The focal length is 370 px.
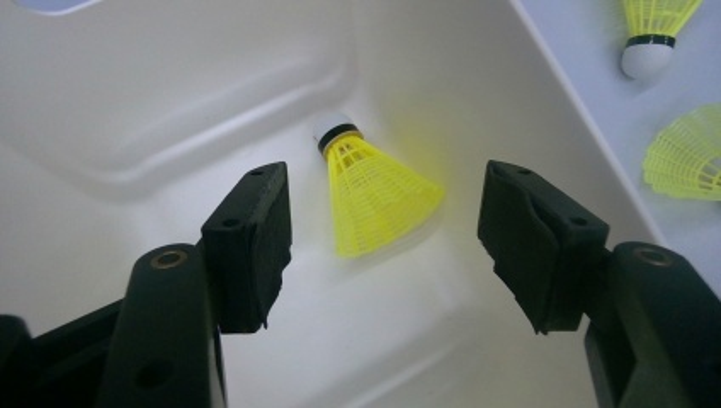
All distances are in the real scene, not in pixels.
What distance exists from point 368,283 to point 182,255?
0.522 ft

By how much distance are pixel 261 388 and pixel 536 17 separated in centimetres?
30.6

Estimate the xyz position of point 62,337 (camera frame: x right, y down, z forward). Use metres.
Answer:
(-0.051, 0.023, 0.062)

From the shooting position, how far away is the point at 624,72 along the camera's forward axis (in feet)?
0.823

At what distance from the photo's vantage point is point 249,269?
0.245 feet

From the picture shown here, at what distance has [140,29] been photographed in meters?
0.178

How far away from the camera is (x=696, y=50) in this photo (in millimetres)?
267

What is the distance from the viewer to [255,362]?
0.213 meters

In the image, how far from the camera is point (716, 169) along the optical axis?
23.6 cm

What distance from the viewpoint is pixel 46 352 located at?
61mm

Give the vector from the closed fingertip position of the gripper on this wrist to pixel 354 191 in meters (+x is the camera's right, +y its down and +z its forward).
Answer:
(-0.008, -0.002, 0.084)

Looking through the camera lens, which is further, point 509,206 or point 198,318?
point 509,206

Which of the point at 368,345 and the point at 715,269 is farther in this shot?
the point at 715,269

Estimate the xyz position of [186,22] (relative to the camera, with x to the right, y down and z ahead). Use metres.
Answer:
(-0.089, -0.093, 0.187)

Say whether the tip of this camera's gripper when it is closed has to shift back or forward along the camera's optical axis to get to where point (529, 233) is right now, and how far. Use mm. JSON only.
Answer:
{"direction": "back", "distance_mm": 23}

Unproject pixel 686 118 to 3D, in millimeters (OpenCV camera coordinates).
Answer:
(211, -56, 237)

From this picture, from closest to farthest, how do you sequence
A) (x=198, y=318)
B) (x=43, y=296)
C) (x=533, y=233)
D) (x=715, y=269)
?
(x=198, y=318)
(x=533, y=233)
(x=43, y=296)
(x=715, y=269)

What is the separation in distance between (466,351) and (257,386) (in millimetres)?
124

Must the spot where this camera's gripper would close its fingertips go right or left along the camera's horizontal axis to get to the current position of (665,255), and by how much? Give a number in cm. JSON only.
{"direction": "right", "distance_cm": 5.3}

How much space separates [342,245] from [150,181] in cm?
12.6

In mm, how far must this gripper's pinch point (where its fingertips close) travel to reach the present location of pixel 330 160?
101

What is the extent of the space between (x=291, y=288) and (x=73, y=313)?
12.6 cm

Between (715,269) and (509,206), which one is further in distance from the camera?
(715,269)

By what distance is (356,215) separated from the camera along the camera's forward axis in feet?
0.633

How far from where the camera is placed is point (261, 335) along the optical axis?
0.706 feet

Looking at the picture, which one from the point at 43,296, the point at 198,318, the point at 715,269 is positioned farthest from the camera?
the point at 715,269

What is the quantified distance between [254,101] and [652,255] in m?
0.218
